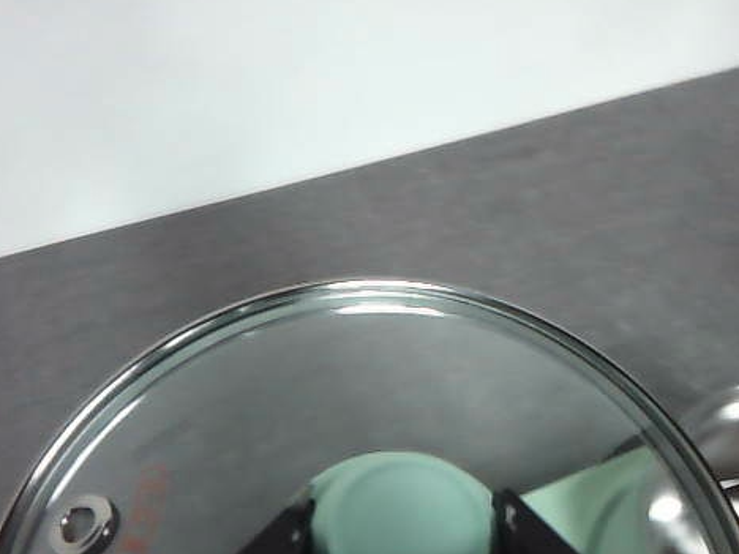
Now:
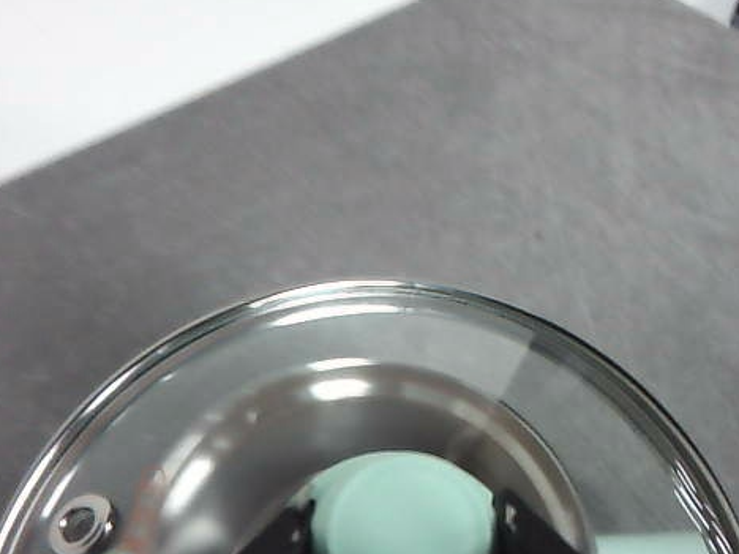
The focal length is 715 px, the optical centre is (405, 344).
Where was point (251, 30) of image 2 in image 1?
[652, 59]
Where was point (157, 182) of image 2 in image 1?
[547, 180]
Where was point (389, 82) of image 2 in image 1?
out of view
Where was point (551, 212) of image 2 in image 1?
out of view
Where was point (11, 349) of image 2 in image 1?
hidden
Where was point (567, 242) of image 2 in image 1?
out of view
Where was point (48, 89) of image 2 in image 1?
[486, 83]
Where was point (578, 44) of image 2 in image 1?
out of view
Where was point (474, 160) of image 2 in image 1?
out of view
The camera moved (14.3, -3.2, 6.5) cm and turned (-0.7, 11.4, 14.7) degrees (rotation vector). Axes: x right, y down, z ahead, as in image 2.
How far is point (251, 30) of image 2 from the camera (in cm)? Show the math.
Same point in image 1: (652, 59)
Lens distortion: small
Without the rotation = (652, 59) rotated by (0.7, -11.4, -14.7) degrees = (426, 26)
Disparity in x = 426 − 251 = 175 px
Pixels from centre = 426 − 405 = 21 px
Depth = (focal length × move right − pixels from centre × move ahead) ÷ disparity = (715 × 14.3 − 21 × 6.5) ÷ 175 = (10224.5 − 136.5) ÷ 175 = 10088 ÷ 175 = 57.6 cm
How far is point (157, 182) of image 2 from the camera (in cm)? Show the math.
Same point in image 1: (547, 180)
Lens distortion: small
Without the rotation = (547, 180) rotated by (0.7, -11.4, -14.7) degrees = (358, 161)
Disparity in x = 358 − 157 = 201 px
Pixels from centre = 358 − 405 = -47 px
Depth = (focal length × move right − pixels from centre × move ahead) ÷ disparity = (715 × 14.3 − (-47) × 6.5) ÷ 201 = (10224.5 − (-305.5)) ÷ 201 = 10530 ÷ 201 = 52.4 cm
